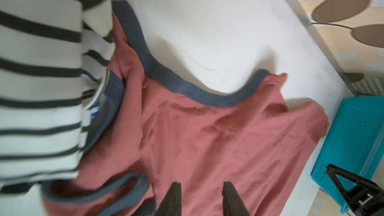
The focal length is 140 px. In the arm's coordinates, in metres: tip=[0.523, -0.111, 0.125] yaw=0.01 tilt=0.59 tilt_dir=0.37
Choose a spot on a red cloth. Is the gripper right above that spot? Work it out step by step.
Red cloth: at (209, 140)
Going straight down, the gripper lands at: (155, 131)
Error right in the picture ~ 0.082 m
Error up in the picture ~ -0.034 m
Picture right, in the arm's axes = (cos(yaw), sin(yaw)) = (cos(0.01), sin(0.01)) = (1.000, 0.010)
Picture up, in the arm's axes = (-sin(yaw), cos(yaw)) = (-0.010, 1.000)
Move = error right * picture right + error up * picture up = 0.082 * (1.000, 0.010) + (-0.034) * (-0.010, 1.000) = (0.082, -0.033) m
New position = tip + move = (0.523, -0.111) + (0.082, -0.033) = (0.605, -0.144) m
Length of the move = sqrt(0.082**2 + (-0.033)**2) = 0.088 m
Lined up (within 0.02 m)? 0.088 >= 0.02, so no
